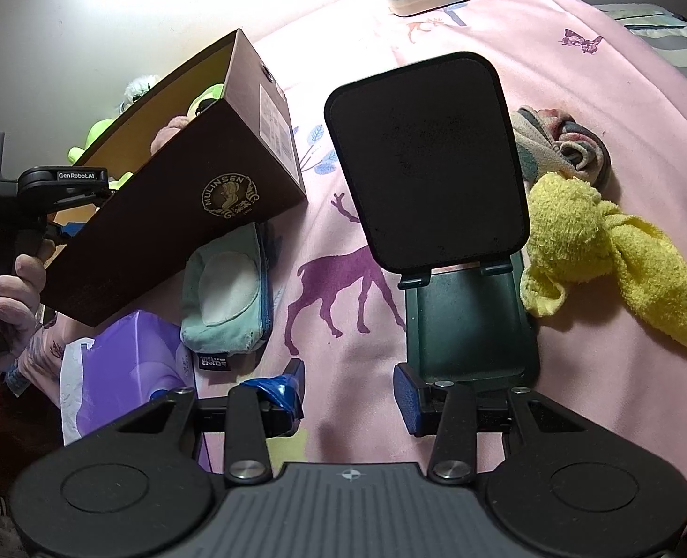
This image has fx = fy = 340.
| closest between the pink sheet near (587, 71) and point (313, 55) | the pink sheet near (587, 71) |
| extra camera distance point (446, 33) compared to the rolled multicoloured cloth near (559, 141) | 13.4 cm |
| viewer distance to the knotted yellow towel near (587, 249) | 13.7 cm |
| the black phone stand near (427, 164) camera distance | 12.8 cm |
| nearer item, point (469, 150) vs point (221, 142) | point (469, 150) |
